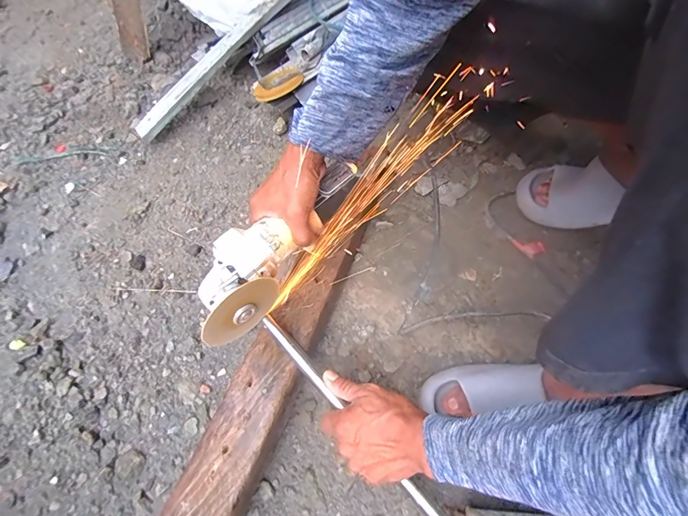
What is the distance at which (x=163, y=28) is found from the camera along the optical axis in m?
1.071

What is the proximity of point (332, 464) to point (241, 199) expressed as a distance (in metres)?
0.495

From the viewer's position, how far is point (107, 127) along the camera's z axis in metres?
0.872

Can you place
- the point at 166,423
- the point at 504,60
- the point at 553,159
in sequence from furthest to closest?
the point at 553,159 → the point at 166,423 → the point at 504,60

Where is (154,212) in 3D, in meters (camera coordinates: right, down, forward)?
(-0.375, -0.090, 0.725)

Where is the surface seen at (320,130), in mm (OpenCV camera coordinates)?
(-26, -146, 418)

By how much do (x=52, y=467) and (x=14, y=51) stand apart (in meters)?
1.181

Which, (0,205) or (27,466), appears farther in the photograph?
(0,205)

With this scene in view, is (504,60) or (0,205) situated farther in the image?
(0,205)

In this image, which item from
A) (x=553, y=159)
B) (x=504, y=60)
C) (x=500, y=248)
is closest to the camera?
(x=504, y=60)

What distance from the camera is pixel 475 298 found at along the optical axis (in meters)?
0.554

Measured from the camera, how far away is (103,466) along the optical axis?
1.588 ft

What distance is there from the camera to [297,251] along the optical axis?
0.471m

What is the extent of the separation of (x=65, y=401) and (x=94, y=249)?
10.92 inches

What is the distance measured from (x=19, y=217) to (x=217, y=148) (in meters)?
0.411

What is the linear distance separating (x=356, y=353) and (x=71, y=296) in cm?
50.2

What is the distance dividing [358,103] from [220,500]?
46.4cm

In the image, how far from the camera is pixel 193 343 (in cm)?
56.7

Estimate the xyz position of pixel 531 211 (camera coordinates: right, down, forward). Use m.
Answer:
(0.311, -0.078, 0.607)

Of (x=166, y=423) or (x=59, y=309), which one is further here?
(x=59, y=309)

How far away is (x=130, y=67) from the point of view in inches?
38.54

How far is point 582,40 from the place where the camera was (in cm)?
42.5

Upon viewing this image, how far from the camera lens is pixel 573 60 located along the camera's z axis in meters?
0.437
